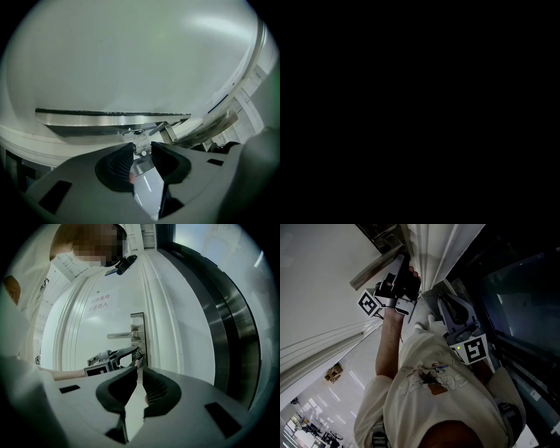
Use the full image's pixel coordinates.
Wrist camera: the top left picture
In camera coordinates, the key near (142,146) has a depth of 100 mm.
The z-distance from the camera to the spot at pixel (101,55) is 27 mm.
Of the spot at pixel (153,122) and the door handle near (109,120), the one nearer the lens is the door handle near (109,120).
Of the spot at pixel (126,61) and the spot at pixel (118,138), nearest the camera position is the spot at pixel (126,61).
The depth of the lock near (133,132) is 107 mm.
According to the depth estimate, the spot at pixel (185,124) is 298 mm from the camera.
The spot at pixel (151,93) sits 63 mm from the camera.
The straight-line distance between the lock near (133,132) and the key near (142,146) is 27 mm.
